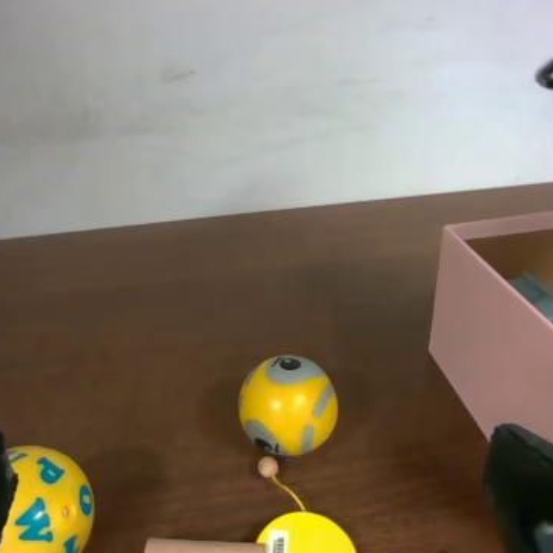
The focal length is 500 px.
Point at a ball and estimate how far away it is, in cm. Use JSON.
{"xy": [288, 398], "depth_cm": 27.0}
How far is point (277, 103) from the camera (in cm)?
56.2
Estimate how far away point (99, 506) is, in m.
0.282
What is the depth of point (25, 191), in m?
0.594
